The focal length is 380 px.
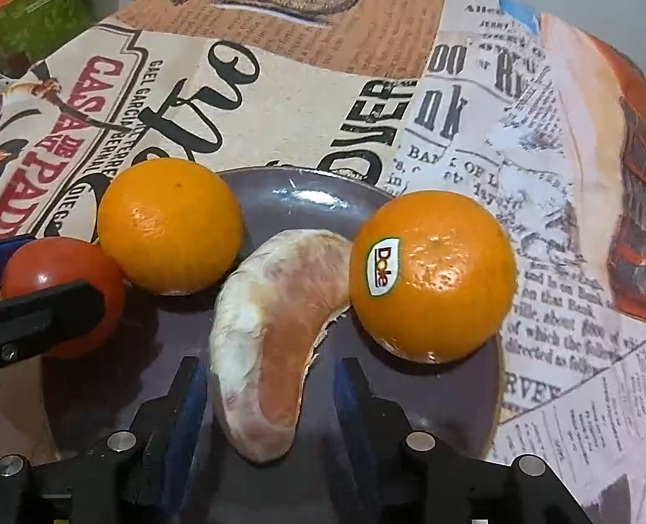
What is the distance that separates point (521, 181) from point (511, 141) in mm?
37

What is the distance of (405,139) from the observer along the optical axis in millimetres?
235

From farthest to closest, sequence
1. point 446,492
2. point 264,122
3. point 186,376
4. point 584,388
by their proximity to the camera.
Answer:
point 264,122
point 584,388
point 186,376
point 446,492

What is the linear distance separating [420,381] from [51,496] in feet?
0.45

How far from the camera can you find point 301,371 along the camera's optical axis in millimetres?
141

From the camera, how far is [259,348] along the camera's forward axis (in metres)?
0.13

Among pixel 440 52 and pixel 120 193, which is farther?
pixel 440 52

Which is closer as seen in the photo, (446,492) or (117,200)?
(446,492)

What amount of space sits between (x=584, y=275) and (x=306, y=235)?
0.16 meters

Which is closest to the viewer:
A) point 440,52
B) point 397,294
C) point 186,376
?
point 186,376

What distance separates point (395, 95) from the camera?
0.869ft

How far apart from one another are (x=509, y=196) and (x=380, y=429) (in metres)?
0.19

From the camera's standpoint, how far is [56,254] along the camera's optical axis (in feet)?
0.36

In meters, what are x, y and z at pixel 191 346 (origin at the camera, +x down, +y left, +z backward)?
(0.037, 0.056, -0.156)

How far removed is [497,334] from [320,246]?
0.289 feet

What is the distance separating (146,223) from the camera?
0.446ft

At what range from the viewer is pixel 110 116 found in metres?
0.26

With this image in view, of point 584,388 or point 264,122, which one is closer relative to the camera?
point 584,388

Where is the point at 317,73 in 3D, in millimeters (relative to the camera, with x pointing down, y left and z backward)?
(-155, 1, -290)

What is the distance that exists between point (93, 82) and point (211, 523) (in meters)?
0.35

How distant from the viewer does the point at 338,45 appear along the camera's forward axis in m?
0.31

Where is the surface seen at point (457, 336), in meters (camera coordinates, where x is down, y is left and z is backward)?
(0.025, -0.048, -0.128)

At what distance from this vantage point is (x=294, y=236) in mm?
168
